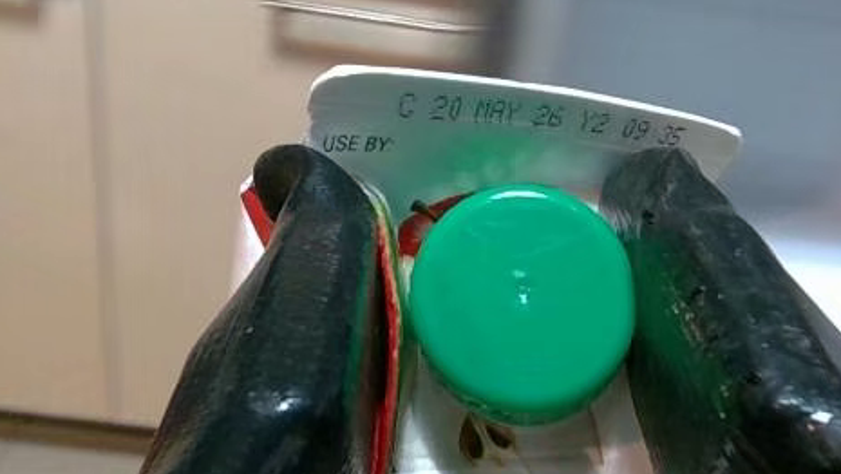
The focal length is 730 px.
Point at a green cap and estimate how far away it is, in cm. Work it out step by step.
Position in the image: (521, 304)
Edge pixels: (442, 220), (604, 382)
Size in pixels = sqrt((604 - 442)^2 + (382 - 220)^2) = 229 px
Actual size ≈ 2.5 cm
Depth = focal length * actual size / size in pixels = 730 * 2.5 / 229 = 8.0 cm
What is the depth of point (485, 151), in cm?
10.0
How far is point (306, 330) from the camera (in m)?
0.062
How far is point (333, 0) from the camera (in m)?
0.735
